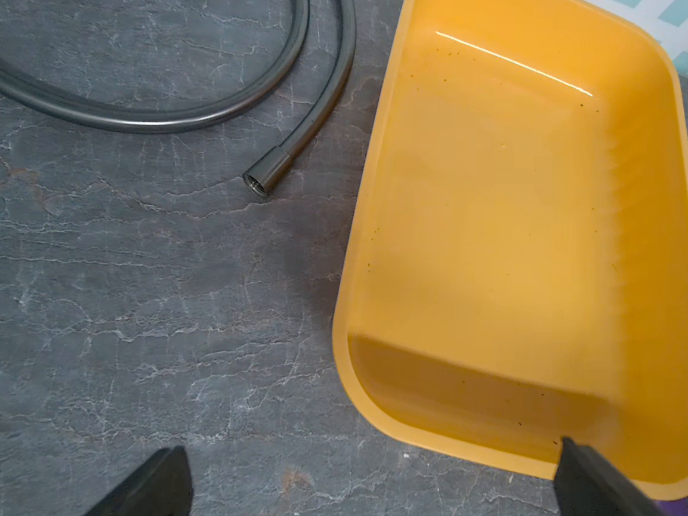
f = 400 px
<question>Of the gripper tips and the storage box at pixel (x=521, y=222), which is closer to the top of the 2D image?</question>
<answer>the storage box at pixel (x=521, y=222)</answer>
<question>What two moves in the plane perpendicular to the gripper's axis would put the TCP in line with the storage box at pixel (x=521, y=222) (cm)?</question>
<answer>right by 13.1 cm / down by 4.8 cm</answer>
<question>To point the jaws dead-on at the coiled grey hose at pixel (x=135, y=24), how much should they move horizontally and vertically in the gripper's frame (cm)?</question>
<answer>left by 18.2 cm / up by 9.3 cm</answer>
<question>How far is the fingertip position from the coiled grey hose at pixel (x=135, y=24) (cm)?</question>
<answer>35.8 cm</answer>
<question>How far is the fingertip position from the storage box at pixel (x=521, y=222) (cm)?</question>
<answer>28.6 cm</answer>
